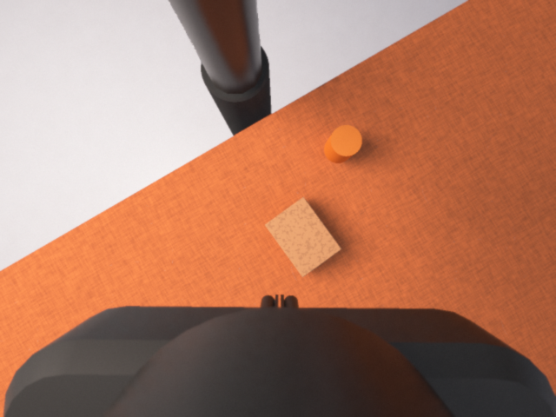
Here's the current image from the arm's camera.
Query: Is the box seen at 302,236 less than 17 centimeters away from where the picture was taken? Yes or no?
Result: no
Query: Could you estimate how far the spot at 248,135 is from the camera? I need it in centimeters. Number only.
Result: 36.1
Query: Estimate the camera's range to the cylinder seen at 342,143. I need it in centimeters. Number only.
Result: 31.6
Query: Where along the depth axis is the spot at 164,188, counting from the camera? I need it in centimeters. Number only.
Result: 35.8
Query: Taking depth into account, what's the distance between the cylinder seen at 342,143 and the box seen at 302,236? I need it in centimeters. Number only.
Result: 12.1
Query: Tell me the distance from the camera to the spot at 115,71. I need it in centimeters. Number only.
Result: 104.7
